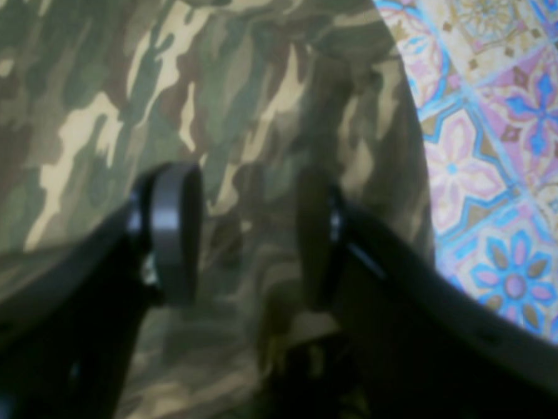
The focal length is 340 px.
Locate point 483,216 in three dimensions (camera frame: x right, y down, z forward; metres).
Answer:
(0.131, 0.005, 0.235)

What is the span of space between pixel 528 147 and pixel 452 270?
0.335 feet

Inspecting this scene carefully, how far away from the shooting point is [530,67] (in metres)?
0.254

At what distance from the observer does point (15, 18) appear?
7.82 inches

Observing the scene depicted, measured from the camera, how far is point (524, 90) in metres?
0.250

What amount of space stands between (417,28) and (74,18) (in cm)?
22.1

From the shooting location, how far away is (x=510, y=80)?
24.8cm

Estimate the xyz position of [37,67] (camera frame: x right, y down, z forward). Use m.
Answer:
(-0.151, -0.089, 0.199)

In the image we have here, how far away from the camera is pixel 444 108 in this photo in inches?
9.15

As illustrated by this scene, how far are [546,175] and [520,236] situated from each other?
4.8 cm

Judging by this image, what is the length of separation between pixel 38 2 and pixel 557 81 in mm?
355

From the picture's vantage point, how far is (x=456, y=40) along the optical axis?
238 millimetres

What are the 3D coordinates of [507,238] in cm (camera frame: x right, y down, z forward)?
(14.7, 1.9, 23.9)

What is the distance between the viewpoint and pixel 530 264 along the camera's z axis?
0.795 feet

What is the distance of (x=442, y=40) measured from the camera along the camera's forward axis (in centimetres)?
23.5

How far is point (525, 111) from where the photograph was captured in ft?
0.817

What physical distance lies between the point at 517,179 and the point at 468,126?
50mm

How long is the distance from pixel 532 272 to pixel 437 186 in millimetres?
88
